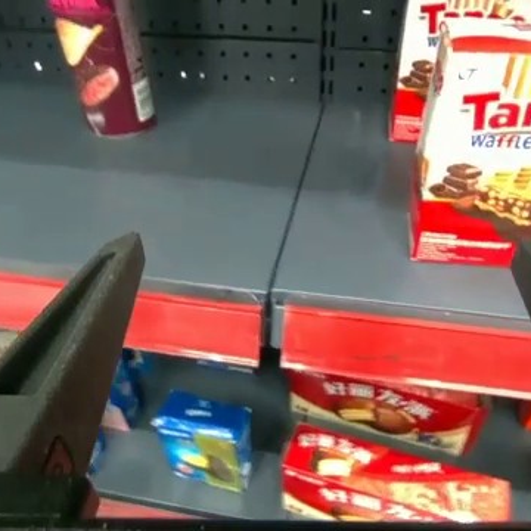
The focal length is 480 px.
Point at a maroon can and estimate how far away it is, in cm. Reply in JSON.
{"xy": [95, 22], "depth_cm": 38.8}
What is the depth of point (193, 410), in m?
0.525
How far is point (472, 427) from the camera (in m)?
0.560
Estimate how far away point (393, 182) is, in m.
0.386
